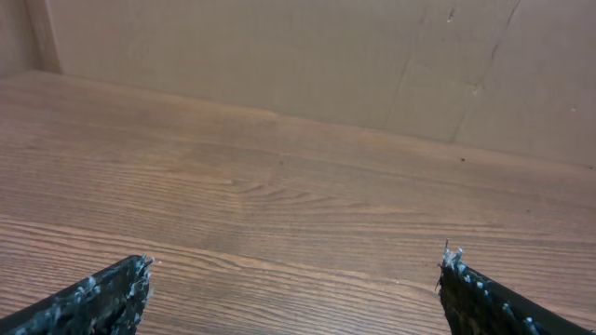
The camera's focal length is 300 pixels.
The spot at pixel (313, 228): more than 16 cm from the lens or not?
Yes.
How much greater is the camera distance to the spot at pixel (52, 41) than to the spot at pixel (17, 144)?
Approx. 18.2 cm.
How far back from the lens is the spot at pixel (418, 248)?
Approx. 34.8 cm.
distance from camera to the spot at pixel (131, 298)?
Approx. 8.7 cm.
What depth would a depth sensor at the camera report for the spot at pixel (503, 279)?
Approx. 32.8 cm.
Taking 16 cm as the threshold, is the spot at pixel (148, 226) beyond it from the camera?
Yes.
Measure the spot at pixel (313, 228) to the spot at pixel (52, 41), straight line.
Approx. 63.6 cm.
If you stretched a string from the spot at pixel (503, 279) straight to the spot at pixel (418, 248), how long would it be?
Approx. 9.2 cm.
